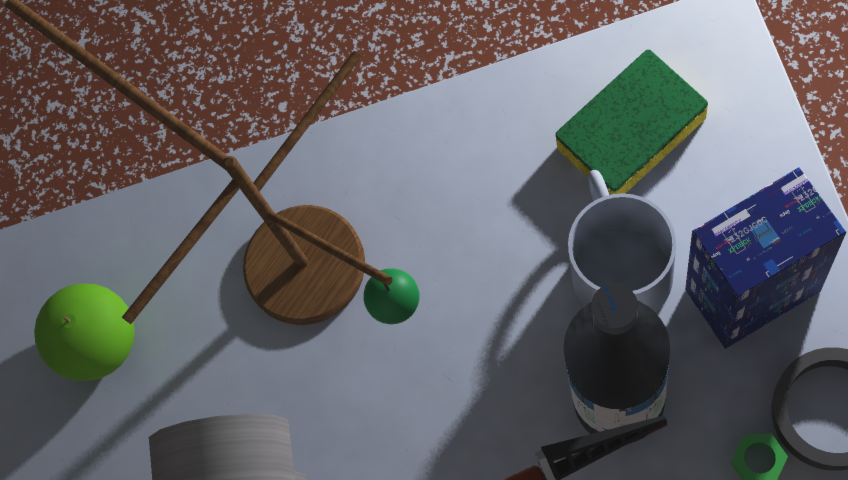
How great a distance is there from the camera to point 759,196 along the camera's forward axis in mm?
1118

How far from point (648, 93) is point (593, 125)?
55mm

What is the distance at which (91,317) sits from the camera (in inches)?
49.46

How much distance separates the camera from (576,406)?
119.3 centimetres

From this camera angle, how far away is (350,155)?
135.0 cm

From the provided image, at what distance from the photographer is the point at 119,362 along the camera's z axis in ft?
4.204

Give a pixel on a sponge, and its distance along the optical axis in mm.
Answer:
(632,123), 1287 mm

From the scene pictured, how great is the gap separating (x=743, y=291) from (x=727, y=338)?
127 mm

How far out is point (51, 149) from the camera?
94.65 inches

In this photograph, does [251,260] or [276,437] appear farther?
[251,260]

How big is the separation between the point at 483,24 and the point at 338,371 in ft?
3.877

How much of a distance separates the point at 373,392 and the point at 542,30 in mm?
1188

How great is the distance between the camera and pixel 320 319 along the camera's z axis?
129.7cm

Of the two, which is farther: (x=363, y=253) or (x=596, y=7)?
(x=596, y=7)

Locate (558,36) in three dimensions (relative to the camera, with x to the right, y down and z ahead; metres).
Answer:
(0.211, -0.318, 2.346)

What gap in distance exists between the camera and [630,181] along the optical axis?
1.286 m

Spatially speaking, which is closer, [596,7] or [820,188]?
[820,188]

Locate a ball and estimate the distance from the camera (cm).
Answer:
(392, 299), 112.0 cm

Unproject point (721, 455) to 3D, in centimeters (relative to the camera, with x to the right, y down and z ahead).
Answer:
(24.3, 17.6, 122.6)
